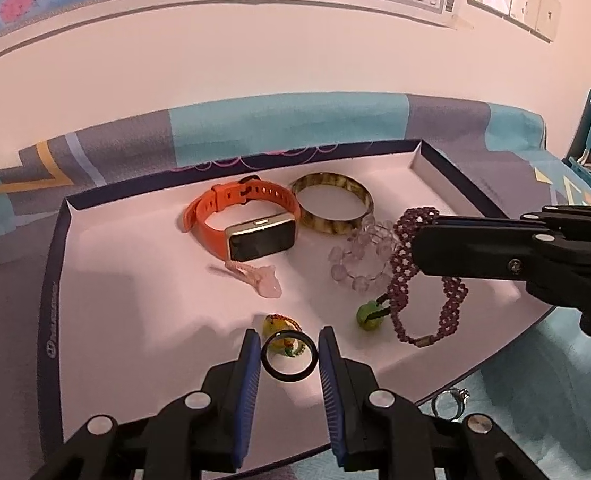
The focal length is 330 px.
The distance from the camera to the pale pink charm at (256, 276) is 18 centimetres.
The distance from the camera to the orange smartwatch at (245, 225) is 18 centimetres.
The distance from the camera to the shallow white tray at (58, 337) is 12 centimetres.
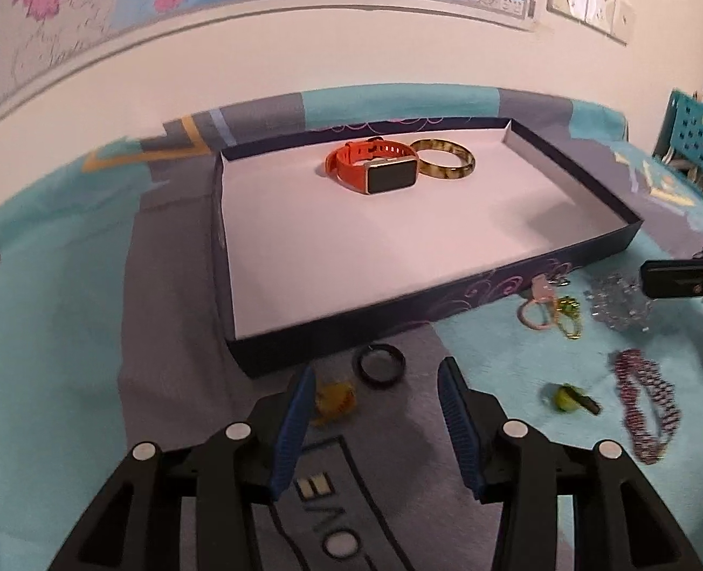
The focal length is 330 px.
The distance from the camera to the dark blue shallow cardboard box at (427, 307) is 15 centimetres.
The distance from the camera to the small yellow trinket at (336, 402) is 13 centimetres.
The distance from the camera to the spot at (412, 255) is 20 centimetres.
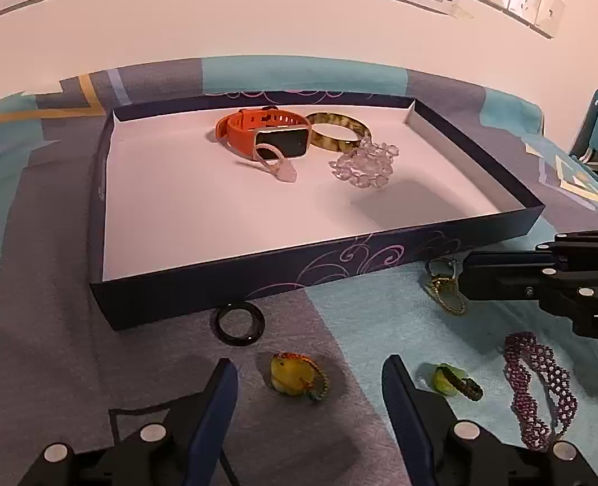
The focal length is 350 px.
The distance from the camera to the spot at (21, 276) is 15 centimetres.
The distance from the camera to the shallow dark blue box at (306, 273) is 16 centimetres.
The distance from the camera to the green charm at (443, 382) is 14 centimetres.
